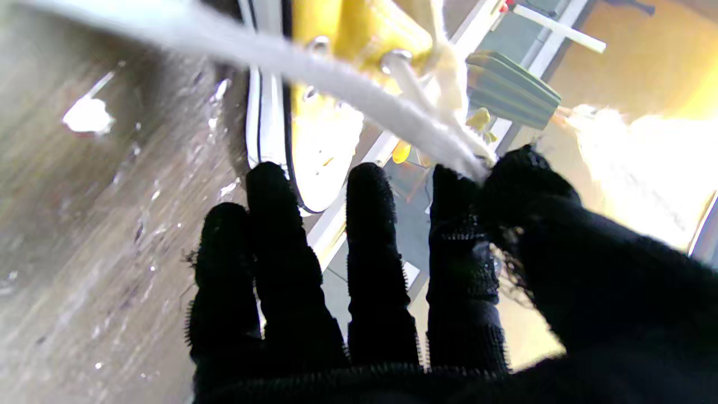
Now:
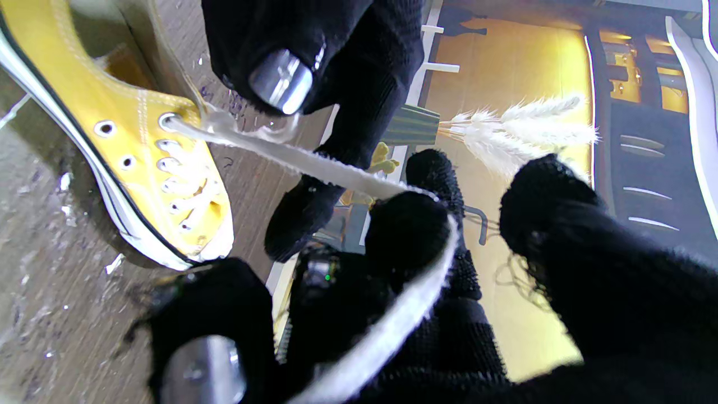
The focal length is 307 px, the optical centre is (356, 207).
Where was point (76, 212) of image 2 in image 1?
[219, 127]
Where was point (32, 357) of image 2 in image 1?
[139, 269]
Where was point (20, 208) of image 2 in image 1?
[174, 114]
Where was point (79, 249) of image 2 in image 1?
[208, 168]
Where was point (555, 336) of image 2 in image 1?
hidden
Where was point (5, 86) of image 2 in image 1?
out of view
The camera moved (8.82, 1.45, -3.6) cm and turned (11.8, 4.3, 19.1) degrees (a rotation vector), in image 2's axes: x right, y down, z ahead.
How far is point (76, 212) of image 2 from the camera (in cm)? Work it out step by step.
In image 1: (219, 127)
Lens distortion: small
Corrected for the turn = (219, 127) rotated by (-11.8, -4.3, -19.1) degrees = (184, 243)
Shift in x = 184 - 76 = 108 px
Pixels from centre = 184 - 356 = -172 px
Depth = (focal length * move right - pixels from centre * move ahead) / shift = (307 * 8.82 - (-172) * (-3.6)) / 108 = (2707.74 - 619.2) / 108 = 2088.54 / 108 = 19.3 cm
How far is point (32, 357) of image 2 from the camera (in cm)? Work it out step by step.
In image 1: (139, 269)
Lens distortion: too large to triangulate
Estimated depth: about 18.0 cm
